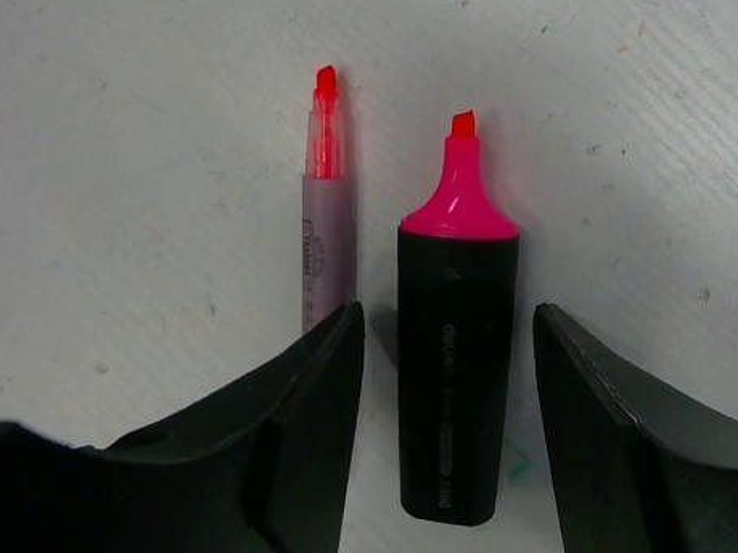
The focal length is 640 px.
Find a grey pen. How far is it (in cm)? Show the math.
Position in the image: (328, 216)
Edges: (303, 199), (351, 199)
Span in the image = 351 - 303 = 48 px
Physical span ≈ 1.2 cm
Distance from the camera = focal length * physical span / span in the image = 640 * 1.2 / 48 = 16.0 cm
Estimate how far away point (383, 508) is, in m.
0.168
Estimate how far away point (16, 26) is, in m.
0.163
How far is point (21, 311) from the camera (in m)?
0.177
